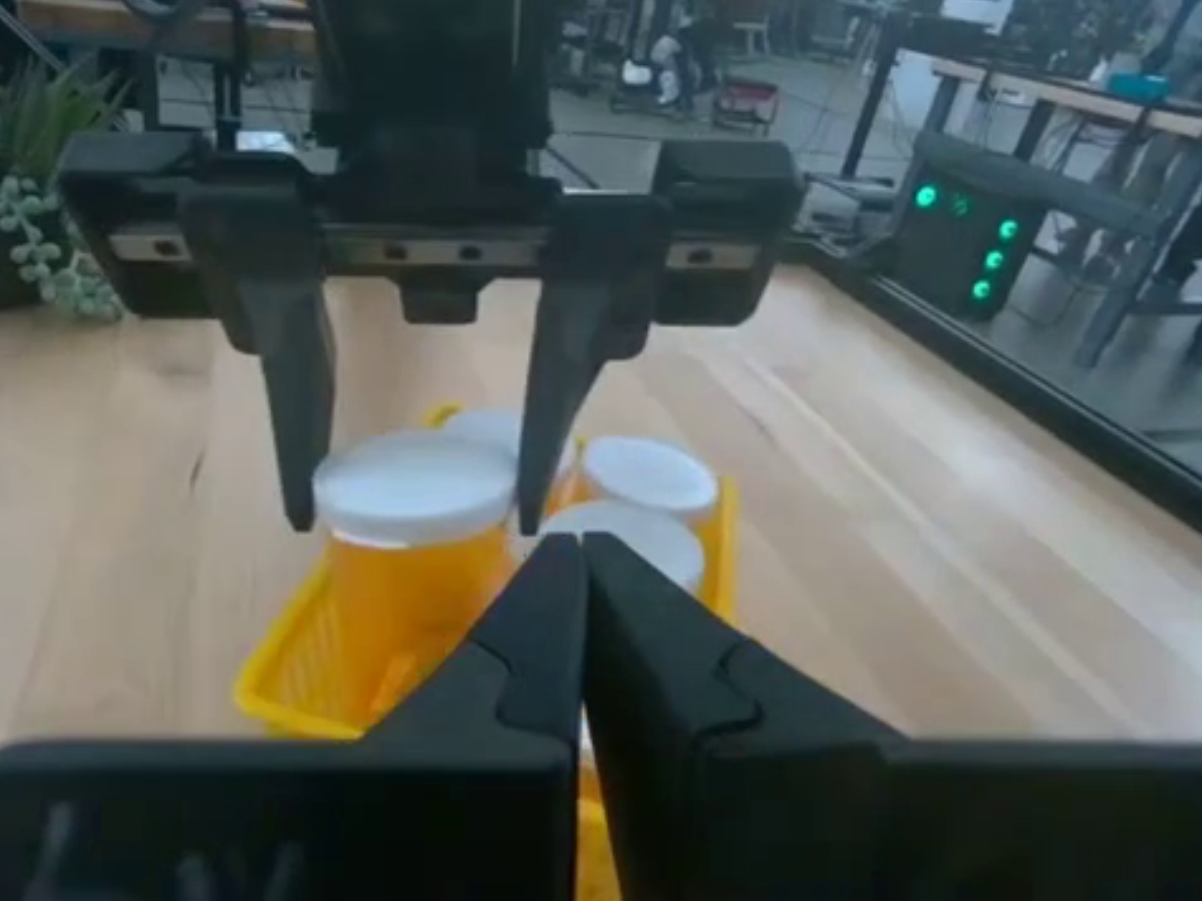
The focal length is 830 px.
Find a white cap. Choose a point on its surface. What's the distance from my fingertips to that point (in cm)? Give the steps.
Where the fingertips would meet: pixel (588, 589), depth ≈ 10.9 cm
White cap: pixel (413, 492), depth ≈ 18.8 cm
Ahead = object depth - fingertip depth = 18.8 - 10.9 = 7.9 cm
Right of the fingertips ≈ -3.2 cm
Down from the fingertips ≈ -0.9 cm
Distance = √(ahead² + right² + down²) = √(7.9² + (-3.2)² + (-0.9)²) = 8.6 cm
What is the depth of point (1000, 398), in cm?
53.3
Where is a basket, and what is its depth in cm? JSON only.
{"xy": [294, 684], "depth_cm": 20.1}
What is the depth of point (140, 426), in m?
0.37
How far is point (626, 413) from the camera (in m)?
0.45
